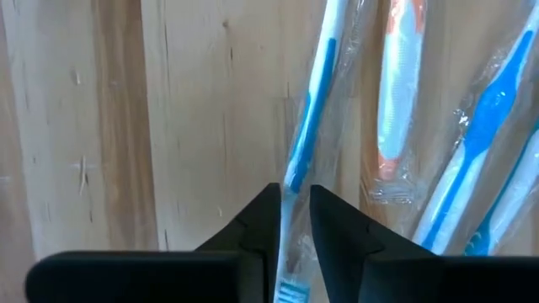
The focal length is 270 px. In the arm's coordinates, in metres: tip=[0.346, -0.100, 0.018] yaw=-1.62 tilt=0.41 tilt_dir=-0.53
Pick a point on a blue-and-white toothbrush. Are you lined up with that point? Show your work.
Blue-and-white toothbrush: at (450, 199)
Going straight down, the gripper lands at: (289, 197)
Offset right in the picture ≈ 0.080 m
Offset up in the picture ≈ -0.003 m
Picture right, in the arm's axes = (cos(yaw), sin(yaw)) = (cos(-1.62), sin(-1.62)) = (-0.049, -0.999)
Picture up, in the arm's axes = (-sin(yaw), cos(yaw)) = (0.999, -0.049)
Move = offset right * picture right + offset up * picture up = 0.080 * (-0.049, -0.999) + (-0.003) * (0.999, -0.049) = (-0.007, -0.080) m
New position = tip + move = (0.346, -0.100) + (-0.007, -0.080) = (0.339, -0.180) m
Length of the move = sqrt((-0.007)^2 + (-0.080)^2) = 0.080 m
Lined up (within 0.02 m)? 0.080 >= 0.02, so no
